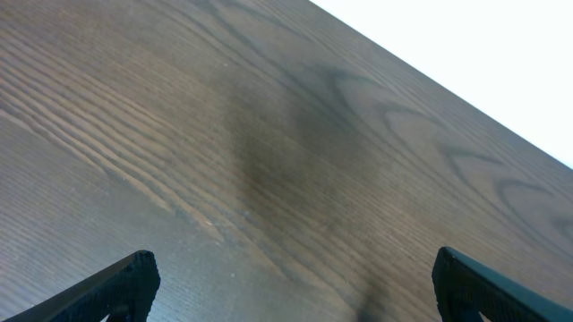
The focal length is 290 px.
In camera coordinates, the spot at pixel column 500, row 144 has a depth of 43 cm.
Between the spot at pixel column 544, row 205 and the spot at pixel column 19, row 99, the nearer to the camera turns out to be the spot at pixel column 19, row 99.
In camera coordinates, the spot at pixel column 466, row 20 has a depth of 33 cm.
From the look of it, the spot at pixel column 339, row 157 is 36 cm from the camera.
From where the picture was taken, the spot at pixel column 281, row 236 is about 31 cm away.
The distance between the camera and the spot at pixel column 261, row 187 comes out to 32 cm.
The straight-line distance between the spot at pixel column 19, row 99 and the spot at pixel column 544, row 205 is 66 cm.
